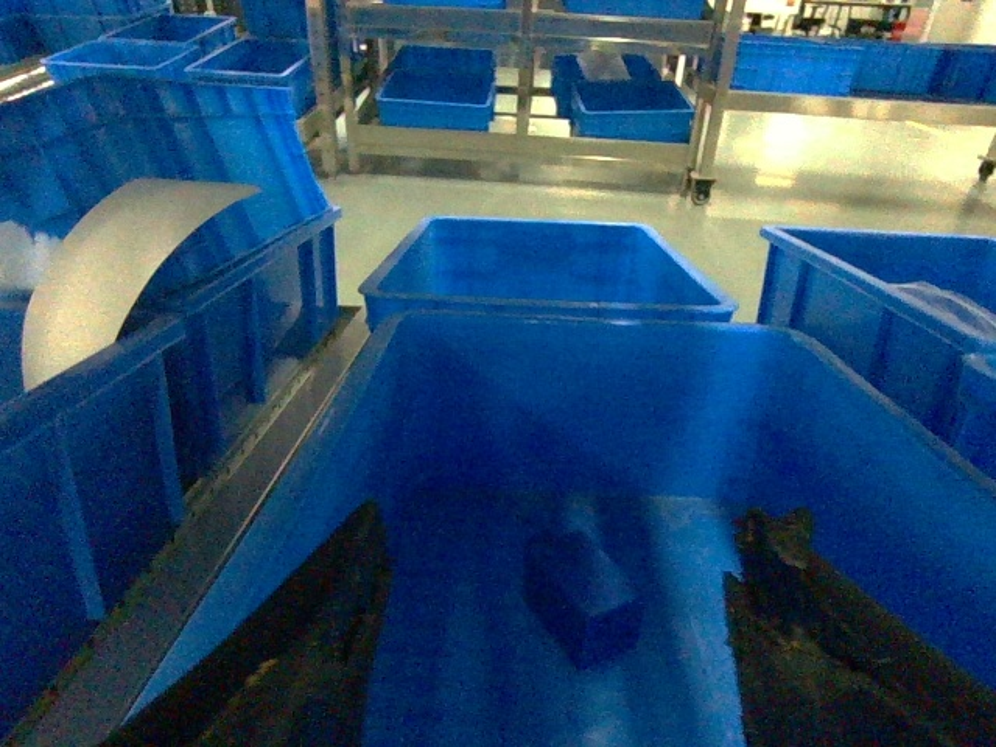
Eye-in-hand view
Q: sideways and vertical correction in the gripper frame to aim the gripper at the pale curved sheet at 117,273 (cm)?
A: To line the gripper up with the pale curved sheet at 117,273 in its own frame, it should move 26.4cm to the left and 7.3cm down.
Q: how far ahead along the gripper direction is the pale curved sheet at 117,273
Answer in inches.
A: In the pointing direction, the distance still to close between the jaws and the pale curved sheet at 117,273 is 12.5in.
